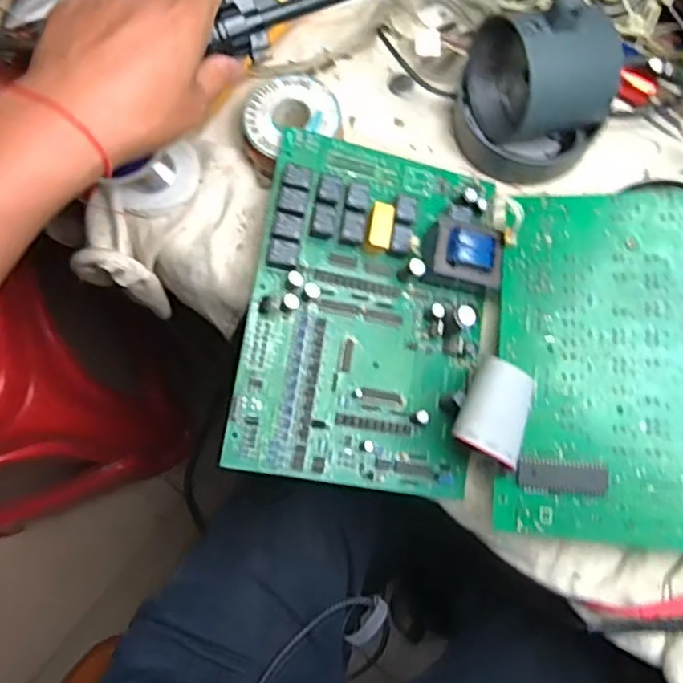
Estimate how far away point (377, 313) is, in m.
0.396
